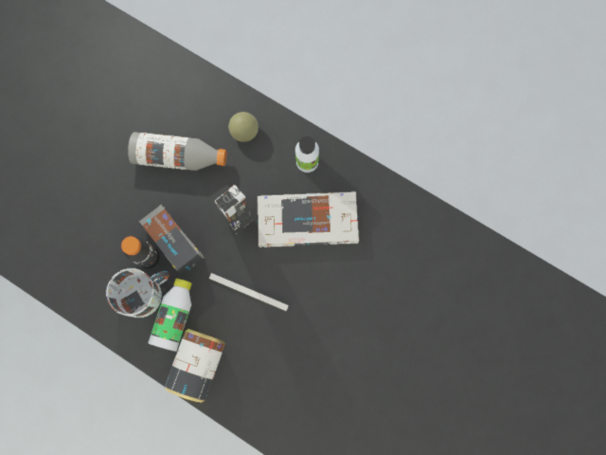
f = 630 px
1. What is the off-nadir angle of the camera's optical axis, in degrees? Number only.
13
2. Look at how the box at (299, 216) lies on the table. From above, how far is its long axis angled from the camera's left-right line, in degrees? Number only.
2
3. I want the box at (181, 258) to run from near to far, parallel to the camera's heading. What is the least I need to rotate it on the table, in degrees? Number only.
36
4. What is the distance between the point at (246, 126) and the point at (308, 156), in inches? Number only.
5.4
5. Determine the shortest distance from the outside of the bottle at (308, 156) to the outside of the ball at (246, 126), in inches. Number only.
3.5
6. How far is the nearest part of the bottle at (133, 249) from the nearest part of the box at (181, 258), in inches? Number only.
0.4
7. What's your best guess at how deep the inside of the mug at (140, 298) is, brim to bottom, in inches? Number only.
2.8
